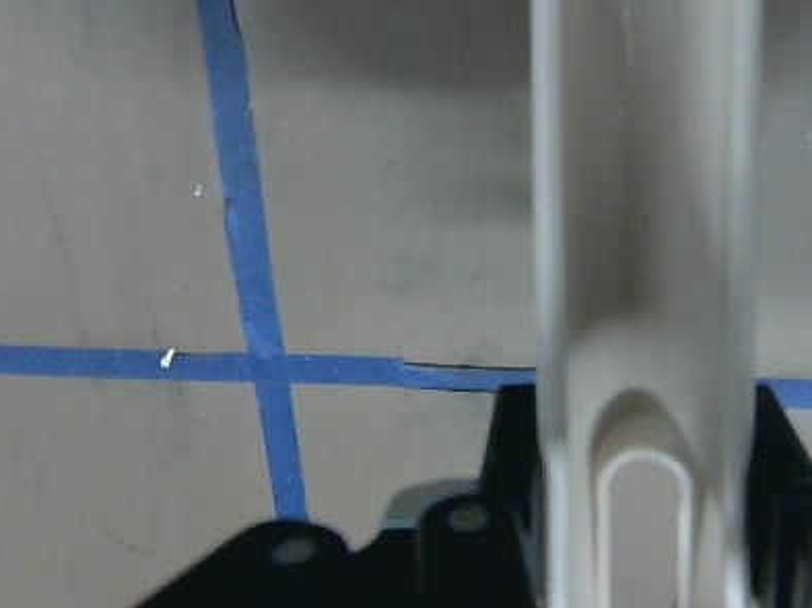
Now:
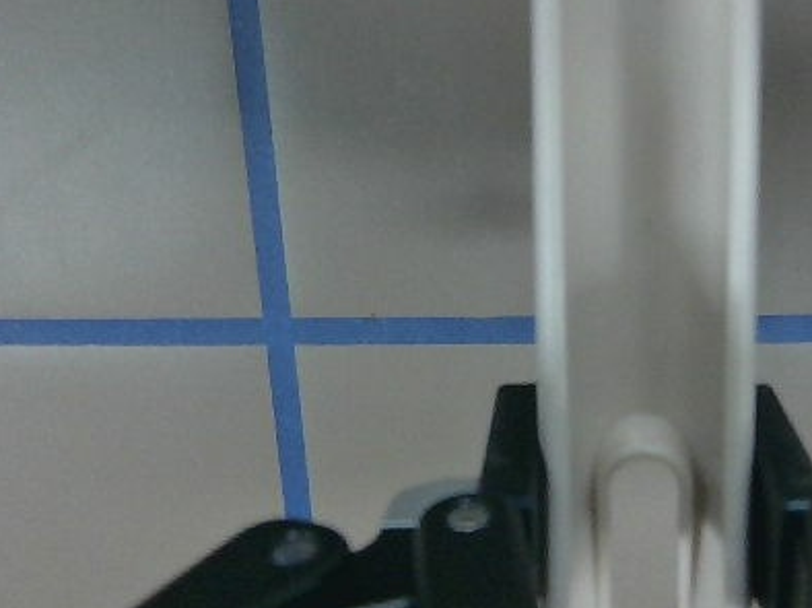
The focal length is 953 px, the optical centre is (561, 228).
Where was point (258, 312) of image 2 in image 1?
out of view
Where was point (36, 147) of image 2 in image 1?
out of view
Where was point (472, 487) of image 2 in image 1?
on the gripper
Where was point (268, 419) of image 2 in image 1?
out of view
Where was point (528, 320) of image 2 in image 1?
out of view
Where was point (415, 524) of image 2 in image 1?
on the gripper
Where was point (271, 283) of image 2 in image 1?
out of view
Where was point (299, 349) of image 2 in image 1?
out of view
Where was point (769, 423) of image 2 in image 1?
on the gripper
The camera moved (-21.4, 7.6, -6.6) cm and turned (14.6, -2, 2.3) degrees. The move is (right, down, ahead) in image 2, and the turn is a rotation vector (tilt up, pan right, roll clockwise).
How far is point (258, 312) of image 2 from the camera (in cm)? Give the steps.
Match in image 1: out of view, so can't triangulate
Depth ≈ 32.8 cm
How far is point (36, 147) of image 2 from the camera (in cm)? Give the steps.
Match in image 1: out of view, so can't triangulate
Depth ≈ 32.1 cm
